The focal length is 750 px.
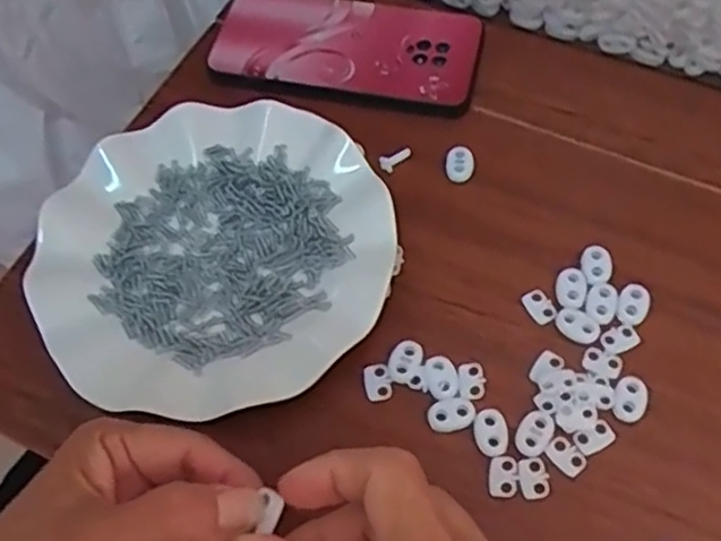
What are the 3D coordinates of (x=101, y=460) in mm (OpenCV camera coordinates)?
(-95, 69, 276)

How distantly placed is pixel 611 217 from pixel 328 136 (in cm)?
16.4

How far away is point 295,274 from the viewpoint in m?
0.399

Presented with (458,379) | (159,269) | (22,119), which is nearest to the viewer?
(458,379)

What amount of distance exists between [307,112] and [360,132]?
34 millimetres

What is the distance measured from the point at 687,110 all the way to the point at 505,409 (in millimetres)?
221

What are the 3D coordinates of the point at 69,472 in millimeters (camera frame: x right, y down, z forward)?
(-105, 73, 271)

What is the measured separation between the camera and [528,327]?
38.4 centimetres

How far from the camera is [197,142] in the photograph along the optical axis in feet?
1.419

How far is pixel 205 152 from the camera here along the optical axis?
43.4 cm

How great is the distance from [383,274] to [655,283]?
14.4cm

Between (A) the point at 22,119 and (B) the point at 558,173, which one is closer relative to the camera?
(B) the point at 558,173

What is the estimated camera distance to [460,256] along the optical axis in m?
0.405

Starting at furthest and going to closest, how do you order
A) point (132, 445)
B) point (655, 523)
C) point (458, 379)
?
point (458, 379)
point (655, 523)
point (132, 445)

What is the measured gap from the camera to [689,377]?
36.4 centimetres

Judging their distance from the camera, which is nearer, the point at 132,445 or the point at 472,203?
the point at 132,445

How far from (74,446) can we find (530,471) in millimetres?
198

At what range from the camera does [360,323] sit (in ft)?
1.185

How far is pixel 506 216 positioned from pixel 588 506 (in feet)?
0.531

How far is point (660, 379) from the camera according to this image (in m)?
0.364

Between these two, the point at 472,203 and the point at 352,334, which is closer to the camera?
the point at 352,334

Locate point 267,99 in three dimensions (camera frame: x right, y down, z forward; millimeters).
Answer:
(-53, -98, 435)

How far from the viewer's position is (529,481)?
343 mm
